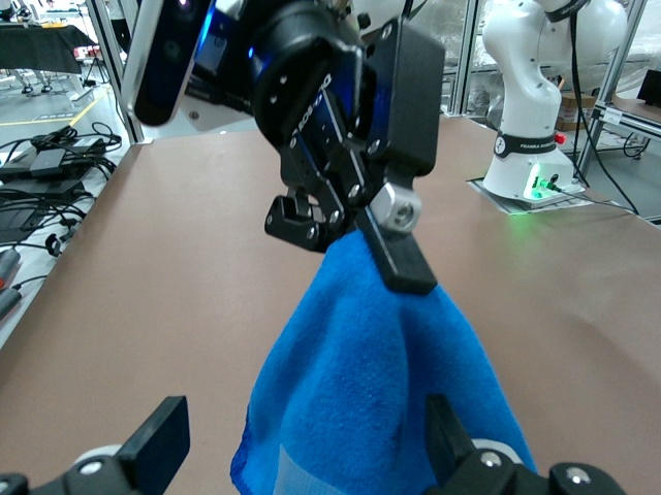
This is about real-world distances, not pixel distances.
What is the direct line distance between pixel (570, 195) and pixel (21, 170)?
approximately 1365 millimeters

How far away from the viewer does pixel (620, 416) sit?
approximately 472 millimeters

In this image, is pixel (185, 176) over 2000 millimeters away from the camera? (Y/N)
N

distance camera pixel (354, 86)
approximately 196 millimeters

